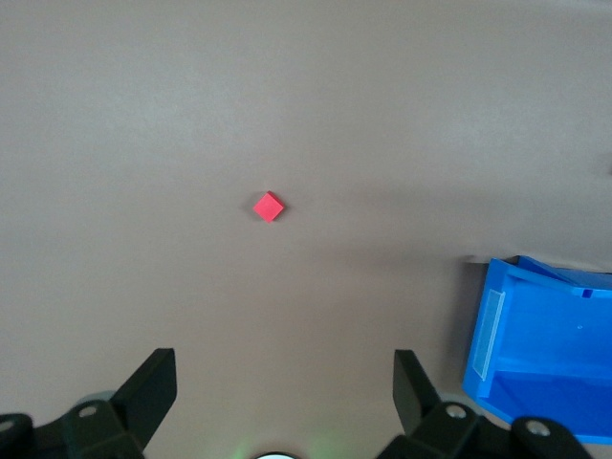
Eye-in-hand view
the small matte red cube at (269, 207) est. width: 3.6 centimeters
